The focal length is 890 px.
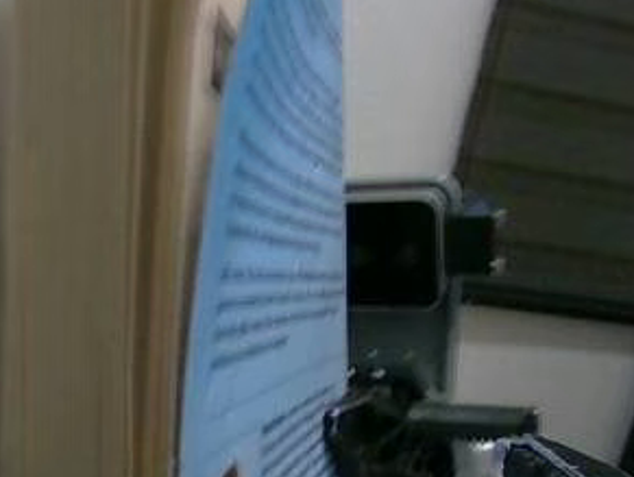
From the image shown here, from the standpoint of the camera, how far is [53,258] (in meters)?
0.11

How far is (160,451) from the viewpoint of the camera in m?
0.11

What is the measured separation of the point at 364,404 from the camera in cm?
23.9

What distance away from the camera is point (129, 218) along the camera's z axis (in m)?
0.10

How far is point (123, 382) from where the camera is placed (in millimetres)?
105

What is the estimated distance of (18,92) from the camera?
10.6 centimetres

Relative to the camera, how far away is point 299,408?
179 mm

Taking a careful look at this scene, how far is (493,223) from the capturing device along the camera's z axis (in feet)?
1.06
